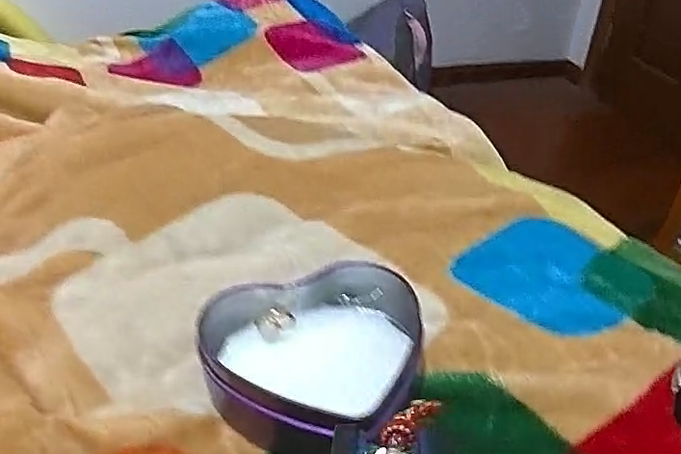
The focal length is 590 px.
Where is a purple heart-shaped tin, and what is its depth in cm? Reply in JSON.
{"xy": [296, 432], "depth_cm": 22.2}
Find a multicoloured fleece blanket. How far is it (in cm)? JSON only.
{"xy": [12, 232], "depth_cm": 30.5}
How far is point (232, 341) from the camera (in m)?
0.258
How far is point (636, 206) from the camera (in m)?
1.574
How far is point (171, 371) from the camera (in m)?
0.265
